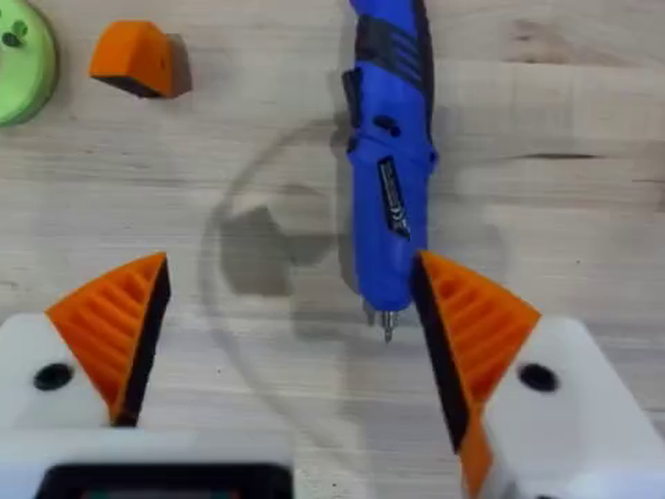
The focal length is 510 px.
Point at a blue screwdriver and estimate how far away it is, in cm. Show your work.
Pixel: (389, 81)
Opposite edges: (353, 171), (432, 168)
Apparent size = sqrt((432 - 353)**2 + (171 - 168)**2) = 79 px
Actual size ~ 4.7 cm
Depth = focal length * actual size / apparent size = 510 * 4.7 / 79 = 30.3 cm
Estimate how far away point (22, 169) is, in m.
0.350
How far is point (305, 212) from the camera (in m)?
0.347
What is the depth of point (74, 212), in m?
0.353
